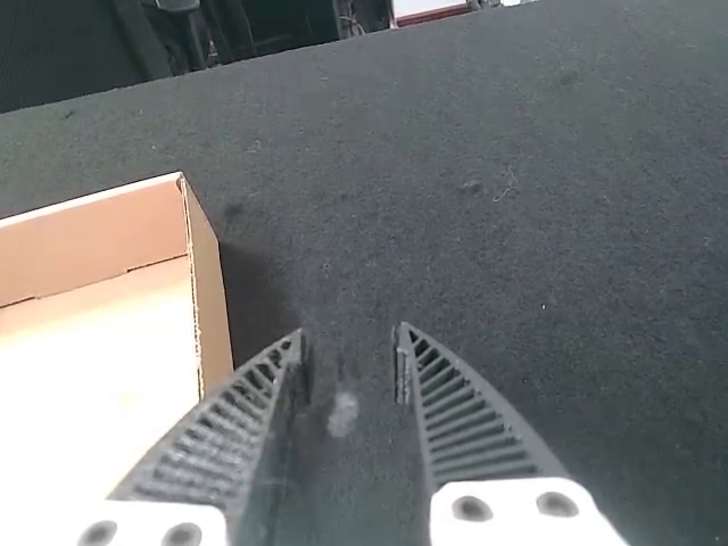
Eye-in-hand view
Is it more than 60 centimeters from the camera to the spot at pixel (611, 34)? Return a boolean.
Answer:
false
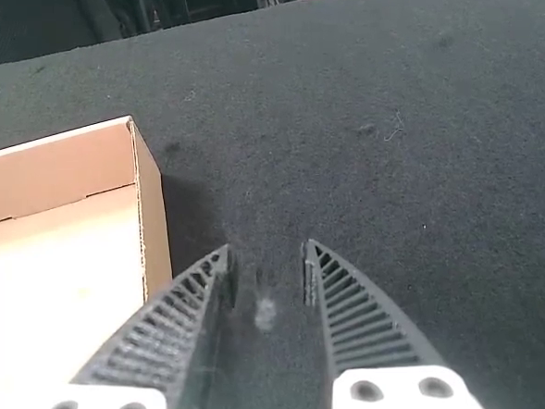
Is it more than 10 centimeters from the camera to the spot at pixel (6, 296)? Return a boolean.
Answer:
true
